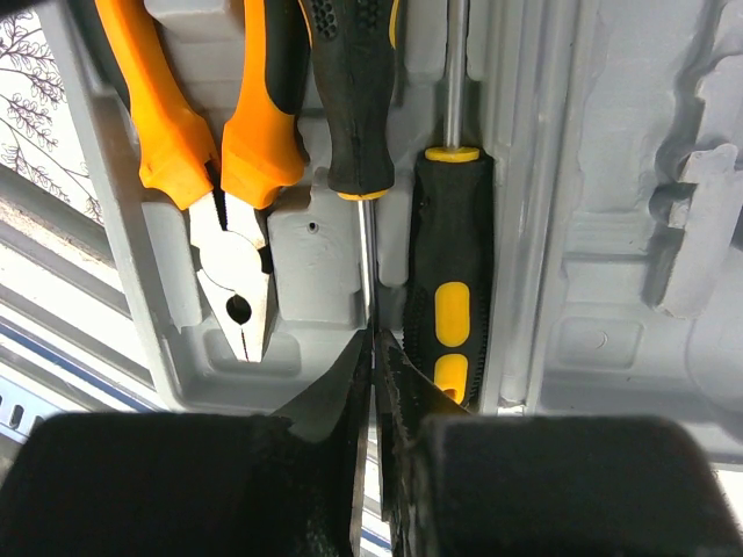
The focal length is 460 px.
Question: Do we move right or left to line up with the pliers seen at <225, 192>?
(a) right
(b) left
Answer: (b)

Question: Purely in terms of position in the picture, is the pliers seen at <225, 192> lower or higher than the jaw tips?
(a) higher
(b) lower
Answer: (a)

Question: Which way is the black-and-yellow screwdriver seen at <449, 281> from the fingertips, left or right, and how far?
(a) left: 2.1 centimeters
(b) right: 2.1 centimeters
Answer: (b)

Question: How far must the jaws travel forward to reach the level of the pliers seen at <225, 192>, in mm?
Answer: 19 millimeters.

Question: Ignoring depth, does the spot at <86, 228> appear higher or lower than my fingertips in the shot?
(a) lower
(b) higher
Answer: (b)

